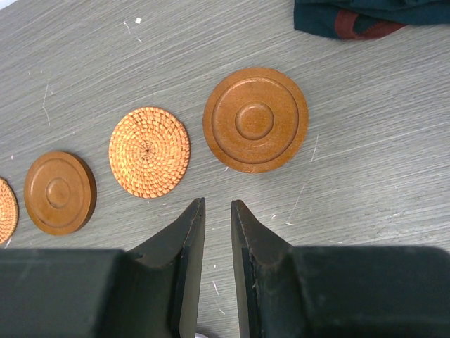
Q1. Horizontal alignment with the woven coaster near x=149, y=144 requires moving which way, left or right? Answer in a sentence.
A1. Pretty sure it's left.

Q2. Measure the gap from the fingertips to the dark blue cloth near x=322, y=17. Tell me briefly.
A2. 21.8 cm.

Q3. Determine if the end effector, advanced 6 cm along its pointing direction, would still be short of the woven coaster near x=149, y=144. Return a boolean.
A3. true

